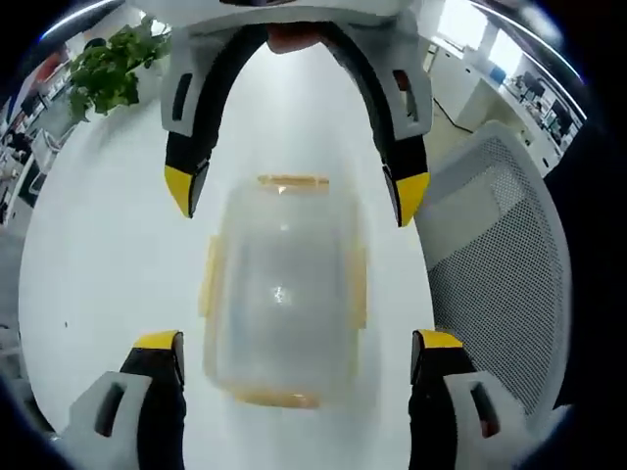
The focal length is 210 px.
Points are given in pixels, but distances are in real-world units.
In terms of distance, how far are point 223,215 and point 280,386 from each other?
0.203 m

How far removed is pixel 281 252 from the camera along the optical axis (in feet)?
0.733

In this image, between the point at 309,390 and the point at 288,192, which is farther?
the point at 288,192

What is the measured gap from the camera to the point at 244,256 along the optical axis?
0.722 ft

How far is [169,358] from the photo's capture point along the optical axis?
0.197ft

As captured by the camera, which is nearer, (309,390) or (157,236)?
(309,390)

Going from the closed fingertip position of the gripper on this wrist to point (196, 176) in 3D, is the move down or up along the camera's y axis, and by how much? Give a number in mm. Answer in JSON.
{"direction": "up", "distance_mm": 84}

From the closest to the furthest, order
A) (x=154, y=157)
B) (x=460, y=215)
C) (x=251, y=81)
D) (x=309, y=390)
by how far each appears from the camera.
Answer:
(x=309, y=390), (x=460, y=215), (x=154, y=157), (x=251, y=81)

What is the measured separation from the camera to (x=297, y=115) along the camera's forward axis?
31.7 centimetres

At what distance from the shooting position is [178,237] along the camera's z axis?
0.736 feet

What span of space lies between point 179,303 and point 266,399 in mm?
143

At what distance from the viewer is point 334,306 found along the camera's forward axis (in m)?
0.204

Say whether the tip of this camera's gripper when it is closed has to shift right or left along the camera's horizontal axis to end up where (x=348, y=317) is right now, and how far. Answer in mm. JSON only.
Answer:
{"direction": "right", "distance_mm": 45}

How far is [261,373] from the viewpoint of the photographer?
6.84 inches

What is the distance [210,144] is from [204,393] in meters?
0.237

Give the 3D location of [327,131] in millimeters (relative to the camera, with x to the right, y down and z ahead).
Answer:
(33, -170, 302)

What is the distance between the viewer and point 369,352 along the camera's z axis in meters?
0.185

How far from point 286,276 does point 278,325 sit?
52 mm

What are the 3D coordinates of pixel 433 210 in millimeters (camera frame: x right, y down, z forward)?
(176, -38, 248)

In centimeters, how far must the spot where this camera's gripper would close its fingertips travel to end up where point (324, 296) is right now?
8.6

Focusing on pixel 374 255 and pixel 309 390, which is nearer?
pixel 309 390

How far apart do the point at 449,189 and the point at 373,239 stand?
12.5 centimetres

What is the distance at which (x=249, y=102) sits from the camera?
331mm

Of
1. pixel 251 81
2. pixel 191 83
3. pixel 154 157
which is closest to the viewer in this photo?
pixel 191 83

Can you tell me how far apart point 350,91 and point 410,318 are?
0.444 metres

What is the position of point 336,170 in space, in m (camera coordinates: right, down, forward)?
(0.040, -0.090, 0.270)

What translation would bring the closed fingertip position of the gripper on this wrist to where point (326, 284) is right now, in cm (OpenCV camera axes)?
(2.3, -0.2, 8.8)
